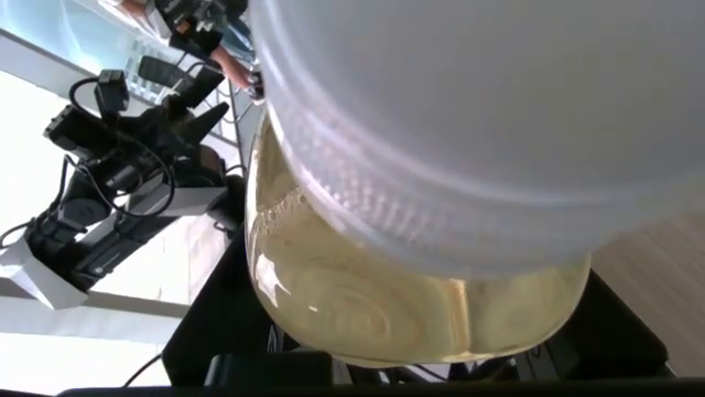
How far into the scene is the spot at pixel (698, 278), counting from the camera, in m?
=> 0.340 m
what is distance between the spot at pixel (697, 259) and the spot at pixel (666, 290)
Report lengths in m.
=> 0.040 m
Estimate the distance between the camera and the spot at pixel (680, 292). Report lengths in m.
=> 0.345 m
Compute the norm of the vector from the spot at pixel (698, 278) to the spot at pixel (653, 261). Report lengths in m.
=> 0.035 m
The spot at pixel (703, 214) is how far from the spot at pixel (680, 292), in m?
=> 0.081 m
